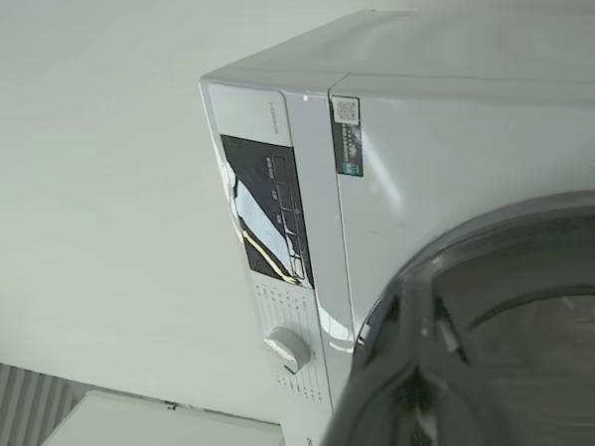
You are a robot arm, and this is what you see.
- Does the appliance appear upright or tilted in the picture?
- tilted
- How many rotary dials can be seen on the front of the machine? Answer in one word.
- One
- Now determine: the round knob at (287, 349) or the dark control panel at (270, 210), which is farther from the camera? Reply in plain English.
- The round knob, by depth.
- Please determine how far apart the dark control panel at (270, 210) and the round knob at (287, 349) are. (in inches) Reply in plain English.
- 6.6 inches or so.
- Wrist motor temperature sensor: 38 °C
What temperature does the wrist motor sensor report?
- 38 °C
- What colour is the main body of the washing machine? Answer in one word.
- White
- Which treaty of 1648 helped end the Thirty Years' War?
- Peace of Westphalia
